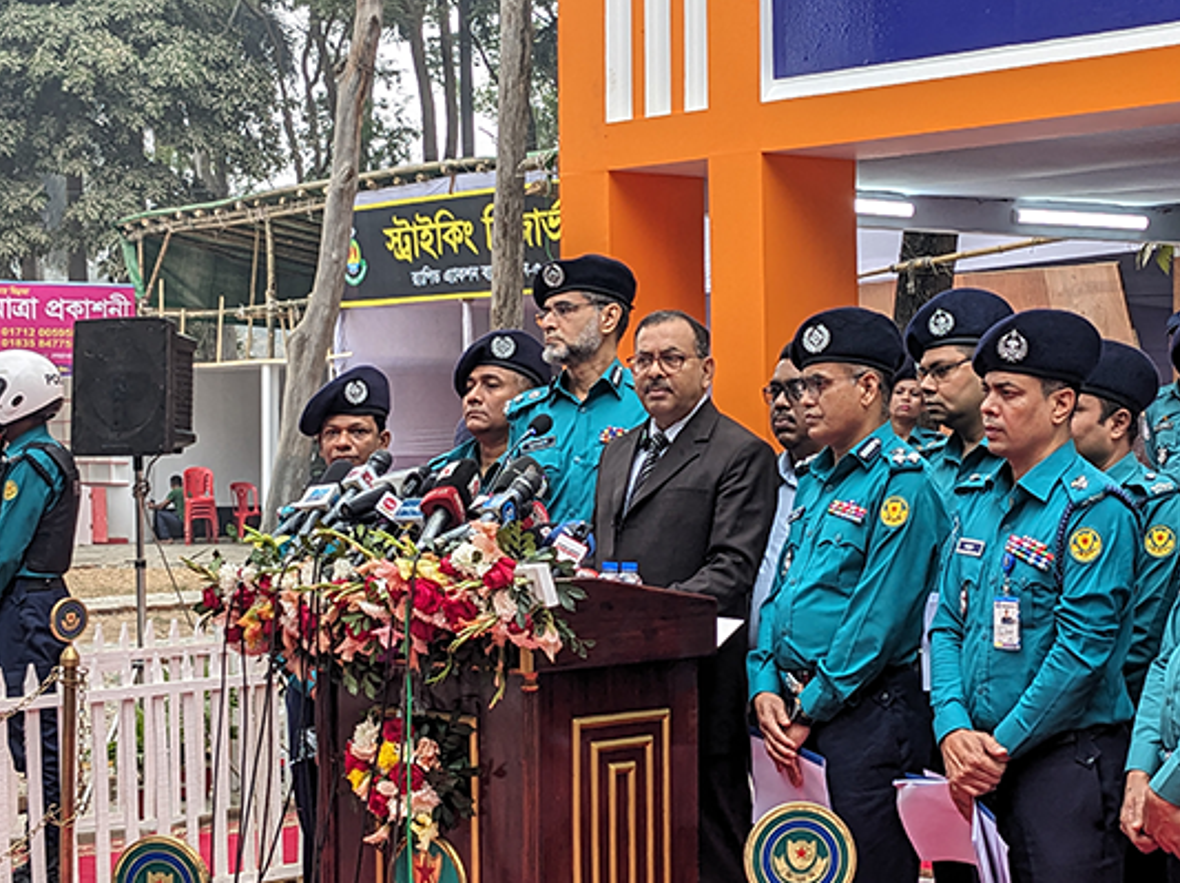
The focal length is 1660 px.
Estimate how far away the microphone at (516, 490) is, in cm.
394.5
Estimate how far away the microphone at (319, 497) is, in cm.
414.1
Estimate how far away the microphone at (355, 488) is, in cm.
407.8
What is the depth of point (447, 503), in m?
3.932
